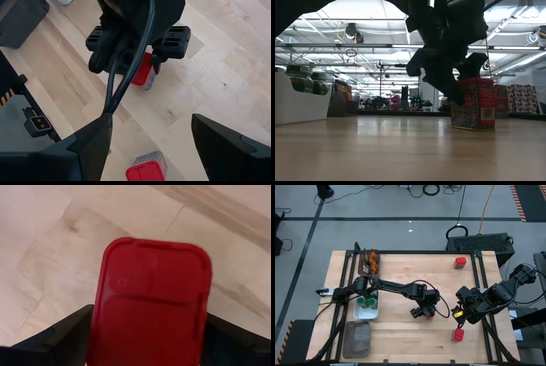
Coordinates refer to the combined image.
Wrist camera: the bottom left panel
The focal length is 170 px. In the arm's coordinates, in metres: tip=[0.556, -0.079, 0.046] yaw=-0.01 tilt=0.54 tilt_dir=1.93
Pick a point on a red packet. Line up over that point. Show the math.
Red packet: at (150, 308)
Going straight down, the gripper lands at: (140, 312)
Gap right in the picture ≈ 0.009 m
Gap up in the picture ≈ 0.002 m
Picture right, in the arm's axes = (cos(yaw), sin(yaw)) = (cos(-0.01), sin(-0.01)) = (1.000, -0.010)
Picture up, in the arm's axes = (-sin(yaw), cos(yaw)) = (0.010, 1.000)
Move = gap right × picture right + gap up × picture up = 0.009 × (1.000, -0.010) + 0.002 × (0.010, 1.000) = (0.009, 0.002) m
Goal = tip + move = (0.556, -0.079) + (0.009, 0.002) = (0.565, -0.077) m
Distance to move = √(0.009² + 0.002²) = 0.009 m
Lined up before moving (within 0.02 m)? 0.009 < 0.02, so yes
